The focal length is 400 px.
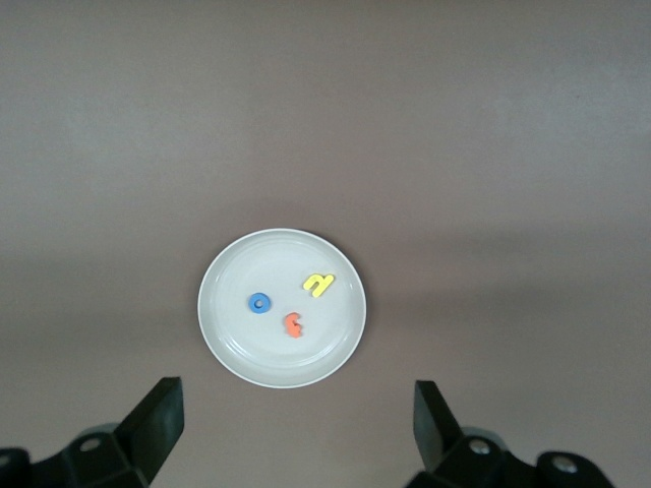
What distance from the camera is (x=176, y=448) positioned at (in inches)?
20.68

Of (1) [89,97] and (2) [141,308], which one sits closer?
(1) [89,97]

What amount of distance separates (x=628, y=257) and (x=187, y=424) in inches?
23.57

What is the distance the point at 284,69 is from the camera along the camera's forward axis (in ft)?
1.435

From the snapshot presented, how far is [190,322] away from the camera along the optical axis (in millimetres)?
492

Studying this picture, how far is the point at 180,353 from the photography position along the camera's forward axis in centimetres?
50.0

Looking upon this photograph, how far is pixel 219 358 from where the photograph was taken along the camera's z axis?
473mm

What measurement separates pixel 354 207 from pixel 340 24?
20.2 cm

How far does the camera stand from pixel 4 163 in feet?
1.492

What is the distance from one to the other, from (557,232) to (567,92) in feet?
0.529

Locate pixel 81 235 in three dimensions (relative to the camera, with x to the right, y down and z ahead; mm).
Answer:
(-297, -12, 471)

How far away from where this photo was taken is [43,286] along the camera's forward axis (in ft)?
1.582

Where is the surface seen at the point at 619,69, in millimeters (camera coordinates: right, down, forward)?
(328, -198, 439)

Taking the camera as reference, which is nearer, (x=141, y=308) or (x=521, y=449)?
(x=141, y=308)

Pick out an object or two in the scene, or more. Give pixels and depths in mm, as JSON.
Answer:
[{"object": "beige plate", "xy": [235, 334], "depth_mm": 488}]

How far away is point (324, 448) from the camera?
525mm

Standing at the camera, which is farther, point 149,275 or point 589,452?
point 589,452

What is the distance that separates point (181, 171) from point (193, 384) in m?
0.272
